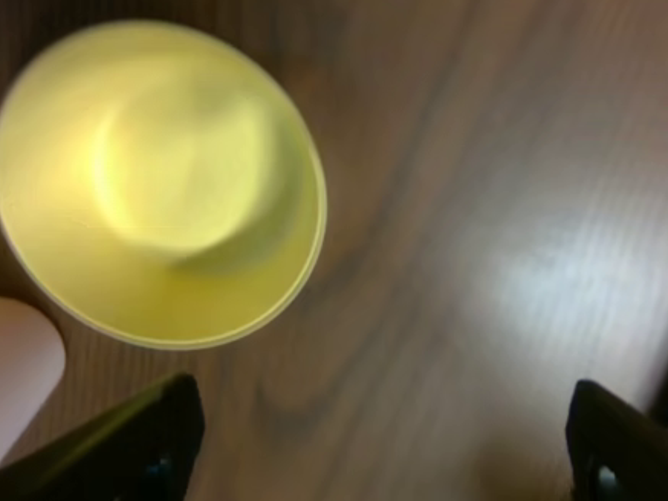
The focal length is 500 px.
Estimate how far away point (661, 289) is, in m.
0.240
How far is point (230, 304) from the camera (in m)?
0.212
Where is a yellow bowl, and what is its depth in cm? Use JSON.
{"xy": [159, 177], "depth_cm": 21.6}
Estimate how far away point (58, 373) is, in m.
0.239
